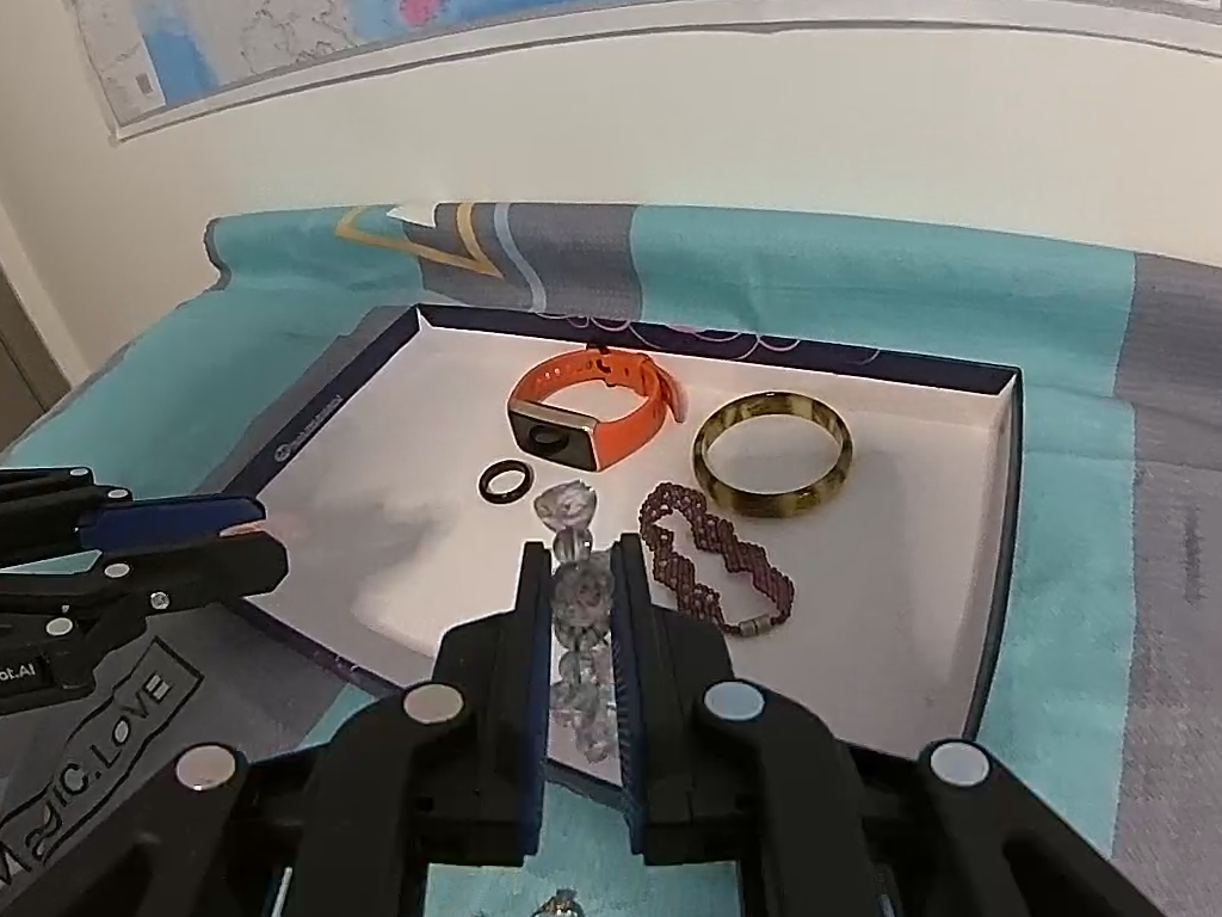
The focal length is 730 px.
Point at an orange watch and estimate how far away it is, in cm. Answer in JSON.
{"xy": [554, 432], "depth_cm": 29.4}
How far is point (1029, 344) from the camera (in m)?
0.289
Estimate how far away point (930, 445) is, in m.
0.258
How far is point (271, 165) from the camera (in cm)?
54.5
